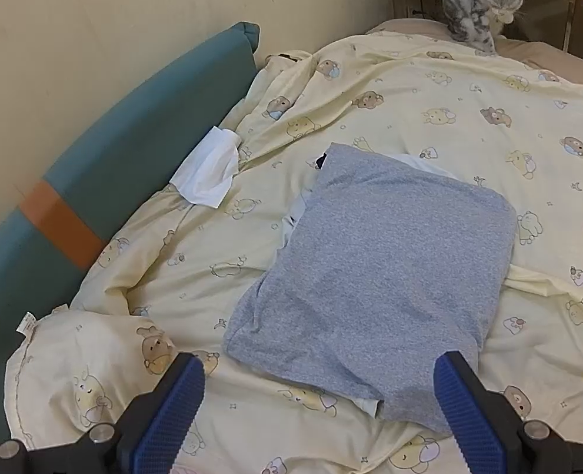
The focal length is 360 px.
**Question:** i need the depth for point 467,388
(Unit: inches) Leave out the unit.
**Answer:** 3.5

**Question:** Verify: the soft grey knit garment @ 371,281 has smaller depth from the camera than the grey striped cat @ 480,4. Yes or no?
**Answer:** Yes

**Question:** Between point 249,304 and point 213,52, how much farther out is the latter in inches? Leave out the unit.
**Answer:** 5.0

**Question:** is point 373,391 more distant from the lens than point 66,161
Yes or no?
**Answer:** No

